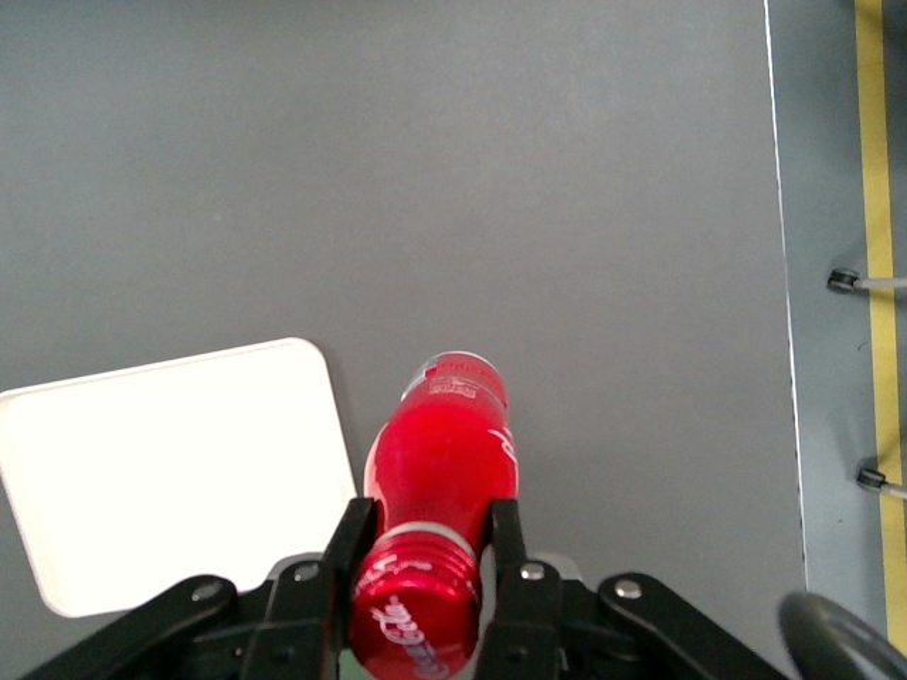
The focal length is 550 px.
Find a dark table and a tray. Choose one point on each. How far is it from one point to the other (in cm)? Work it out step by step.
Dark table: pixel (567, 213), depth ~ 53.6 cm
Tray: pixel (170, 452), depth ~ 58.5 cm
Gap across the image ~ 48.5 cm
Depth gap = 58.5 - 53.6 = 4.9 cm
Distance = sqrt(gap across the image**2 + depth gap**2) = sqrt(48.5**2 + 4.9**2) = 48.7 cm
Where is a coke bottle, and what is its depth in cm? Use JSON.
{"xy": [437, 482], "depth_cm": 14.0}
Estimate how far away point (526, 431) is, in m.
0.572
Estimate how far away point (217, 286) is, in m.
0.559
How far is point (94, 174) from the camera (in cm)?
54.5
